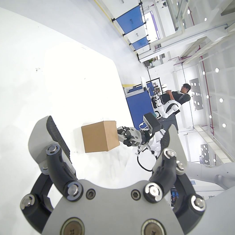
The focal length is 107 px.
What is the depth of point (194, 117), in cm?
621.1
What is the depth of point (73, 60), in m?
0.36
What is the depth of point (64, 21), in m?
1.46
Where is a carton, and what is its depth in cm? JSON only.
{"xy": [99, 139], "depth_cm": 29.9}
